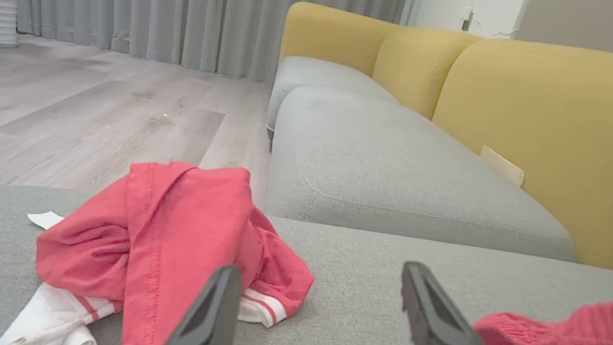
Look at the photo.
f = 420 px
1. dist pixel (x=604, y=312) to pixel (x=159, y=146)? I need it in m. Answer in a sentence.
That's roughly 1.72m.
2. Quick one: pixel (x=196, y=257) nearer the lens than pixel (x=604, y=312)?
No
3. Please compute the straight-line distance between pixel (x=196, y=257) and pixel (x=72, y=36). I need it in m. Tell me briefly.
approx 3.95m
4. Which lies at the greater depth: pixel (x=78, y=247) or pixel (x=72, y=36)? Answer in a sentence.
Pixel (x=72, y=36) sits farther back.
